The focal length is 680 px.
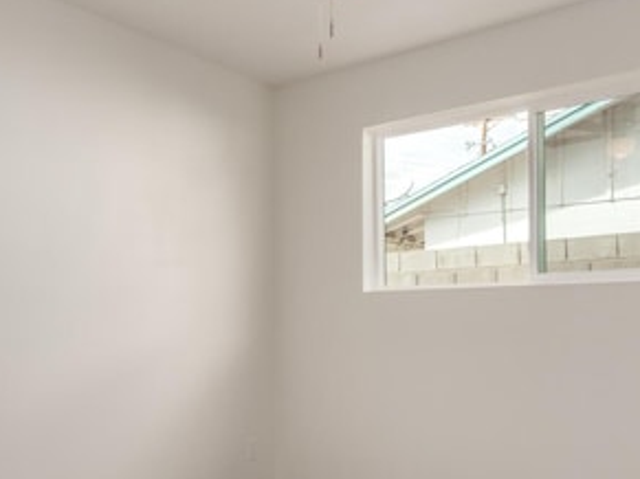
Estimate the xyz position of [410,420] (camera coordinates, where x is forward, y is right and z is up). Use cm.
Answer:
(360, 49, -100)

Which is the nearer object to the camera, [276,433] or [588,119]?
[588,119]

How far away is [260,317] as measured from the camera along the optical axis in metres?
4.17

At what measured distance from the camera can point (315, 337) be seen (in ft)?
13.3

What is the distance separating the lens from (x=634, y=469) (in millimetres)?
2853

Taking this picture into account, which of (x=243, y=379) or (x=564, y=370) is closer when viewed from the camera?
(x=564, y=370)

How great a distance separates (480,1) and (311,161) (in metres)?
1.40

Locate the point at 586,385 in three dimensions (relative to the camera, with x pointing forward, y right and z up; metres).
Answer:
(3.02, 1.22, -0.68)

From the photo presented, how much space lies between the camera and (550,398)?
10.2 feet

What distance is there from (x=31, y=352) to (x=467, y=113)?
2457 millimetres

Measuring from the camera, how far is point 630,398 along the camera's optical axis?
2.90m

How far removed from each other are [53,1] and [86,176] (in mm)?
789

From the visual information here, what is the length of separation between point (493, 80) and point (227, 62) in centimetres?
151

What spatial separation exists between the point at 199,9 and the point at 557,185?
1914 millimetres

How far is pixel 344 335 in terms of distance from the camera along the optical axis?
12.9 feet

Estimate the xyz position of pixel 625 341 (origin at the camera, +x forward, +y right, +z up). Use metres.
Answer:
(2.94, 1.35, -0.46)

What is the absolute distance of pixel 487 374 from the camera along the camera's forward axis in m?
3.34

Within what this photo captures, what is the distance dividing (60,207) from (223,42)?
4.14 feet

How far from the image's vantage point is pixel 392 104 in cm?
387

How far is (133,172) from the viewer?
3494mm

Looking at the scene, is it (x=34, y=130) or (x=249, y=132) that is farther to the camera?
(x=249, y=132)
